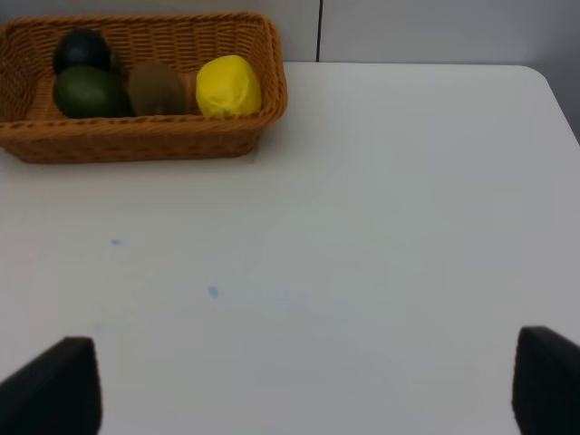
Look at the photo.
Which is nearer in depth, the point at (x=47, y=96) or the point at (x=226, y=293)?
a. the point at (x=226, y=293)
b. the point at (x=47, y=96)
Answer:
a
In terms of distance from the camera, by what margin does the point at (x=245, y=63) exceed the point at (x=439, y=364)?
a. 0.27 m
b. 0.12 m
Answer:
b
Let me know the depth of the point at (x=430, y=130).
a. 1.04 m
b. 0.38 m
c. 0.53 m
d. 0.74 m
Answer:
c
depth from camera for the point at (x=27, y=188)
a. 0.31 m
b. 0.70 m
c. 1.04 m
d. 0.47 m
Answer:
d
